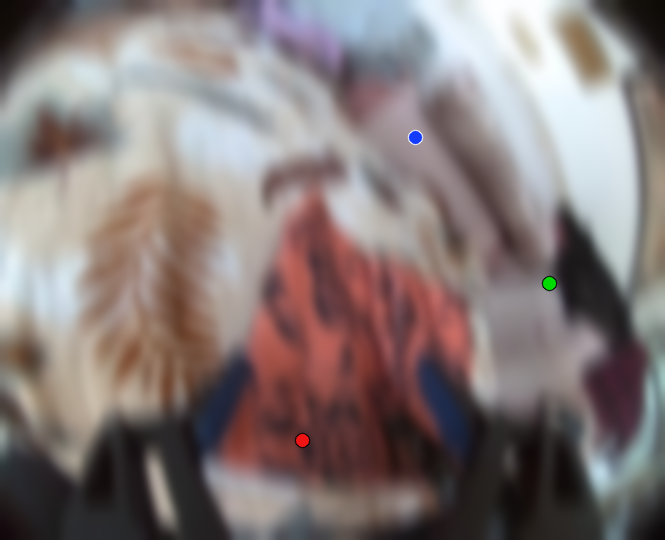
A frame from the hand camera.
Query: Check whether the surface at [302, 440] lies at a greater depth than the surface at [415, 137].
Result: no
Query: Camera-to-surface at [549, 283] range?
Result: 68.6 centimeters
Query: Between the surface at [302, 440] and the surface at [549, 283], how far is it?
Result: 99.4 centimeters
